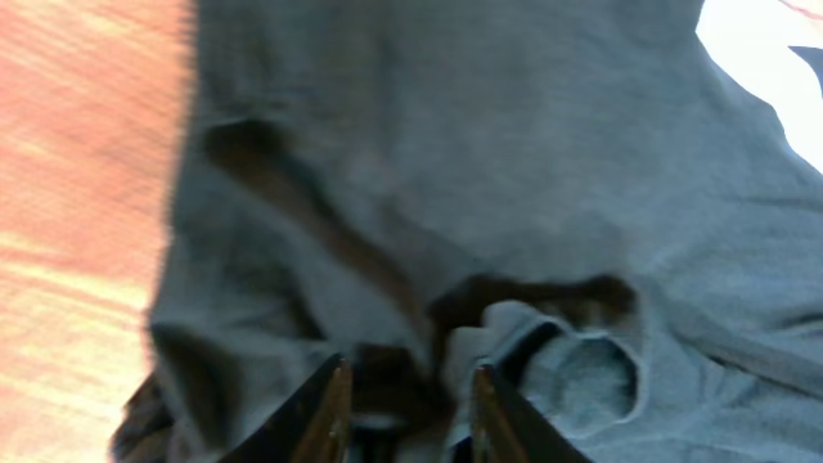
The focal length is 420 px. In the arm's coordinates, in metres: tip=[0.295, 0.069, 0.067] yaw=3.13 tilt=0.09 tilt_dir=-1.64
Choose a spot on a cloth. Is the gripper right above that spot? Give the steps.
Cloth: pixel (527, 142)
Where the gripper would land: (409, 262)
Error right in the picture ≈ 0.040 m
Error up in the picture ≈ 0.043 m
Picture right, in the arm's axes = (cos(yaw), sin(yaw)) = (cos(3.13), sin(3.13)) = (-1.000, 0.012)
Picture up, in the arm's axes = (-sin(yaw), cos(yaw)) = (-0.012, -1.000)
Move = error right × picture right + error up × picture up = 0.040 × (-1.000, 0.012) + 0.043 × (-0.012, -1.000) = (-0.041, -0.043) m
New position = tip + move = (0.295, 0.069) + (-0.041, -0.043) = (0.254, 0.026) m
Length of the move = √((-0.041)² + (-0.043)²) = 0.059 m
Lined up (within 0.02 m)? 0.059 ≥ 0.02, so no
